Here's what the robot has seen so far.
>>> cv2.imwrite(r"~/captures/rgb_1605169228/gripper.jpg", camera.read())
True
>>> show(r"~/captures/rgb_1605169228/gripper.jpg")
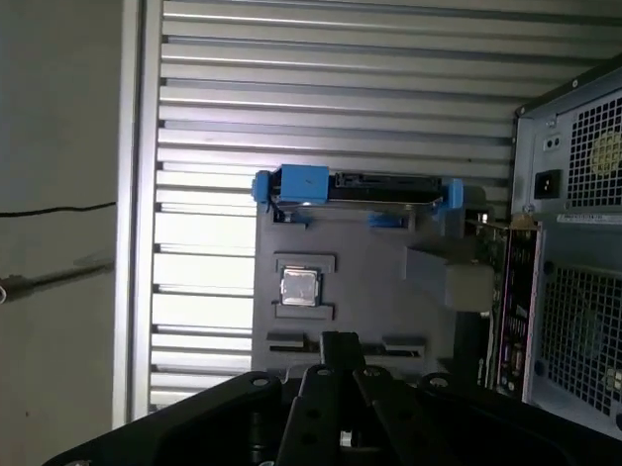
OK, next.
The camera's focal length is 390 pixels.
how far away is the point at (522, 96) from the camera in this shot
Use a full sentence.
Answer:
From where the picture was taken, the point at (522, 96) is about 373 millimetres away.
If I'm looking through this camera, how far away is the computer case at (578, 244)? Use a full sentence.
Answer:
The z-distance from the camera to the computer case at (578, 244) is 275 millimetres.
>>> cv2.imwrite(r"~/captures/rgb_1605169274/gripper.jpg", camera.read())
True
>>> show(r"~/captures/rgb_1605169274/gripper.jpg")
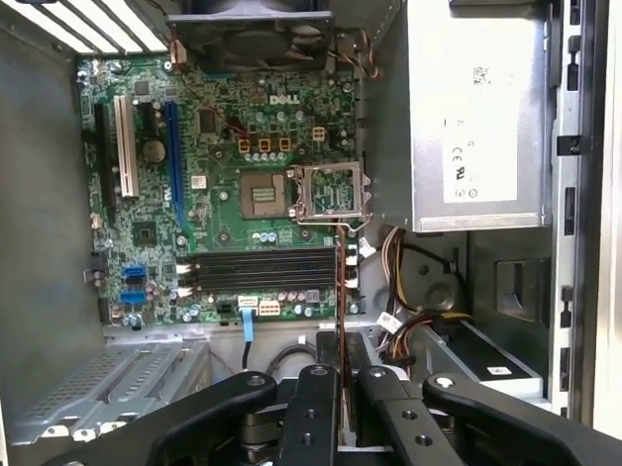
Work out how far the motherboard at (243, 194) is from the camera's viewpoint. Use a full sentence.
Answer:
The z-distance from the camera to the motherboard at (243, 194) is 355 millimetres.
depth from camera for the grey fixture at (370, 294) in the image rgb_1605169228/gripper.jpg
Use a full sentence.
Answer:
Looking through the camera, the grey fixture at (370, 294) in the image rgb_1605169228/gripper.jpg is about 370 millimetres away.
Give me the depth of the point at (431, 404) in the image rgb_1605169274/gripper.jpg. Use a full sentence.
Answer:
In camera coordinates, the point at (431, 404) in the image rgb_1605169274/gripper.jpg has a depth of 102 millimetres.
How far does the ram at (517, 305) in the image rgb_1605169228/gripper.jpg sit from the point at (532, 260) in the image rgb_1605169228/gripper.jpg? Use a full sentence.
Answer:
Between the point at (532, 260) in the image rgb_1605169228/gripper.jpg and the ram at (517, 305) in the image rgb_1605169228/gripper.jpg, the distance is 45 millimetres.
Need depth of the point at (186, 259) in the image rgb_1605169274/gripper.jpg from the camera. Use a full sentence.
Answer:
Relative to the camera, the point at (186, 259) in the image rgb_1605169274/gripper.jpg sits at a depth of 345 millimetres.
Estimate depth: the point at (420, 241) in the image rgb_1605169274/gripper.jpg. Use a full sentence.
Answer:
Seen from the camera, the point at (420, 241) in the image rgb_1605169274/gripper.jpg lies at a depth of 376 millimetres.
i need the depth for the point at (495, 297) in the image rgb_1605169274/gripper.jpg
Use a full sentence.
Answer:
The point at (495, 297) in the image rgb_1605169274/gripper.jpg appears at a camera distance of 232 millimetres.
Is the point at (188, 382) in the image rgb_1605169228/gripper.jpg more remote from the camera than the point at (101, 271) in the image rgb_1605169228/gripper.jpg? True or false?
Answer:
false
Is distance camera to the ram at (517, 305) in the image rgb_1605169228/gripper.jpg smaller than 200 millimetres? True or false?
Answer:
false
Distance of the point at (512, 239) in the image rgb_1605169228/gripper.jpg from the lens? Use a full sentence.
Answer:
The distance between the lens and the point at (512, 239) in the image rgb_1605169228/gripper.jpg is 362 millimetres.
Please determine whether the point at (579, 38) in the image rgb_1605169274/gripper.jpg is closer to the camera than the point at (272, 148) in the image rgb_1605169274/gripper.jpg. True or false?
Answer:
true
